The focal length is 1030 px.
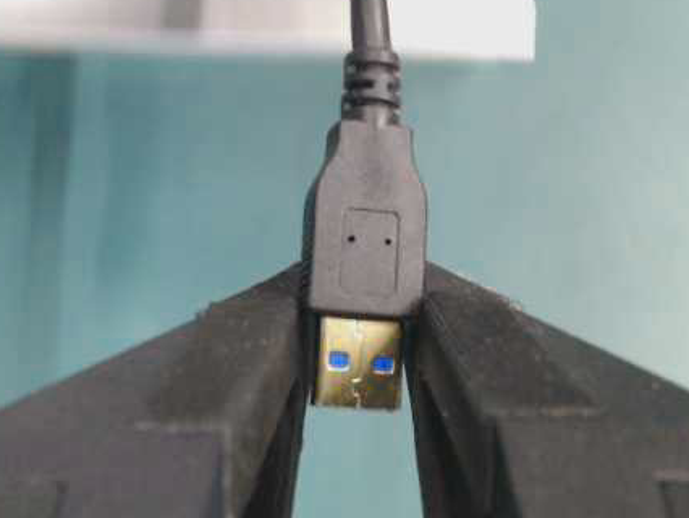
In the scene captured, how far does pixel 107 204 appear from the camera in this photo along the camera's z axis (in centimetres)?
21.1

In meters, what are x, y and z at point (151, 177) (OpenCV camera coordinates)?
(-0.040, -0.017, 0.212)

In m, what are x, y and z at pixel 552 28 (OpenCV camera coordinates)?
(0.046, -0.051, 0.226)

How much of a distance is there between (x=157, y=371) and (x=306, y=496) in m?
0.133

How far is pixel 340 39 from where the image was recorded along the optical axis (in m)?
0.195

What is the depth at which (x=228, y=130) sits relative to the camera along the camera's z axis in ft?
0.704

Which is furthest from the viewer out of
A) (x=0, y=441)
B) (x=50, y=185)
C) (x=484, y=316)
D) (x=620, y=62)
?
(x=620, y=62)

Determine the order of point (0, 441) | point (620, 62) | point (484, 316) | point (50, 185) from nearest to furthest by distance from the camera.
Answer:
point (0, 441) < point (484, 316) < point (50, 185) < point (620, 62)

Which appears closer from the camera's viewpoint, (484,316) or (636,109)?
(484,316)

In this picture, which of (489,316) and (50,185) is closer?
(489,316)

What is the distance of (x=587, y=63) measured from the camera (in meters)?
0.229

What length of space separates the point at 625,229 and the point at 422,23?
0.074 metres

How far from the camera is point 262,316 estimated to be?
0.393 ft

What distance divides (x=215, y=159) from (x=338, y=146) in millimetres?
94

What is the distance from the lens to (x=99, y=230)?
21.2 cm

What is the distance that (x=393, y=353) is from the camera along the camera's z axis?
12.7 centimetres

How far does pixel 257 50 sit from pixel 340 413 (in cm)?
8.0

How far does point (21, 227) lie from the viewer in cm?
20.8

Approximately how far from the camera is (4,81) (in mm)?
203

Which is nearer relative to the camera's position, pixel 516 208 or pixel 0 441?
pixel 0 441

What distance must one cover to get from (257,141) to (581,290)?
0.269ft

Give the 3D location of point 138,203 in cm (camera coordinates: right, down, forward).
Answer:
(-4.3, -1.2, 21.3)

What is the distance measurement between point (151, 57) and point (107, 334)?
58 millimetres
